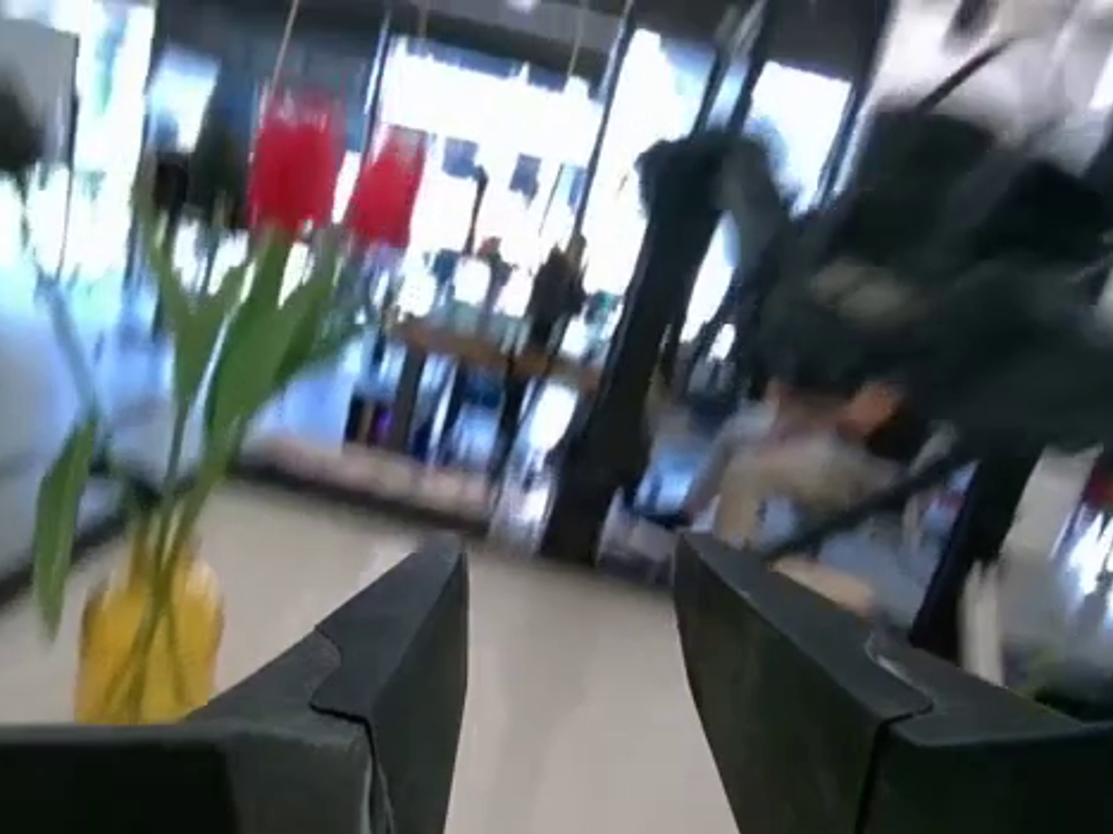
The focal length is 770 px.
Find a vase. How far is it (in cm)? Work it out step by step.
Pixel: (151, 620)
Edge pixels: (82, 623), (219, 636)
Size in the image = sqrt((219 - 82)**2 + (636 - 623)**2) = 138 px
Physical size ~ 6.3 cm
Depth = focal length * physical size / size in the image = 770 * 6.3 / 138 = 35.2 cm
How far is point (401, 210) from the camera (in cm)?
34.5
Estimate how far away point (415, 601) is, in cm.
8.3
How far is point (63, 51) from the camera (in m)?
3.693
